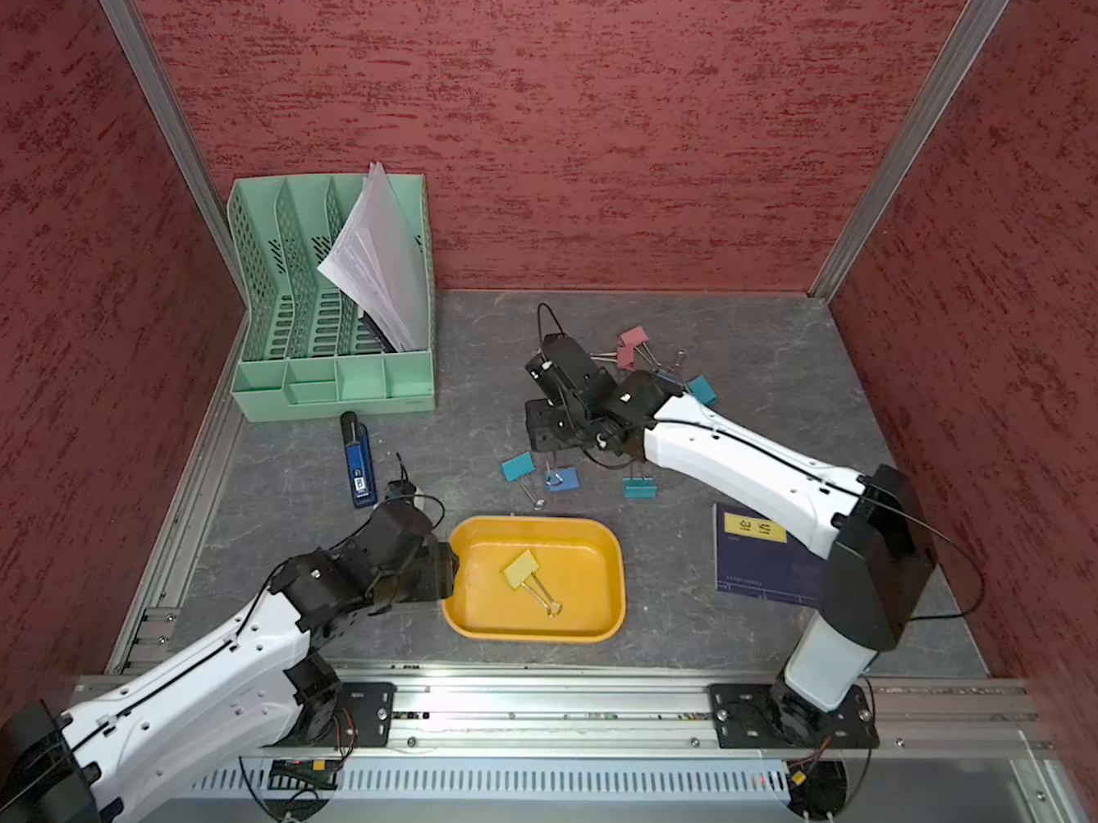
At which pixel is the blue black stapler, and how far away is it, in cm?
(359, 447), 95.0 cm
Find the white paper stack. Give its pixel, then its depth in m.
(375, 264), 0.951 m
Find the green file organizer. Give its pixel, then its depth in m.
(306, 350), 1.120 m
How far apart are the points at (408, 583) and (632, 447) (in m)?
0.32
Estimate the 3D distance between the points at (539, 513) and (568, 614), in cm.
15.5
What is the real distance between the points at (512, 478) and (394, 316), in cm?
33.7
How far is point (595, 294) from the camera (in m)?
1.22
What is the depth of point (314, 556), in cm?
60.6
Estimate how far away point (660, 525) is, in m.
0.92
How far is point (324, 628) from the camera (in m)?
0.56
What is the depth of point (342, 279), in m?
0.91
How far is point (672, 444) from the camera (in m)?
0.55
